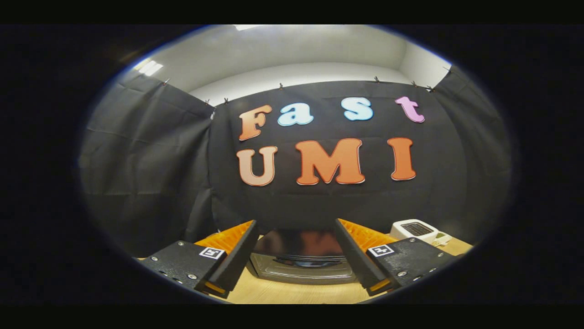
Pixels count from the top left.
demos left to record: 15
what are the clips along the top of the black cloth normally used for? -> they're used to hold fabric or other things in place.
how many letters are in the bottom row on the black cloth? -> there are three letters in the bottom row.
the spot at pixel (414, 191) vs the spot at pixel (286, 97), which is further away -> Probably the spot at pixel (286, 97).
distance from camera to the spot at pixel (192, 78)? In metres, please. -> Estimated at 1.371 meters.
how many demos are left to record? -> 15 demos
Please determine how far apart the spot at pixel (275, 222) and the white box located at (413, 228) are. In metres, please. -> Roughly 0.696 meters in a straight line.
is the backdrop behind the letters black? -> yes, it's black
What's the z-distance of the white box located at (413, 228) from the camera? In metres, please. -> Approximately 0.375 meters.
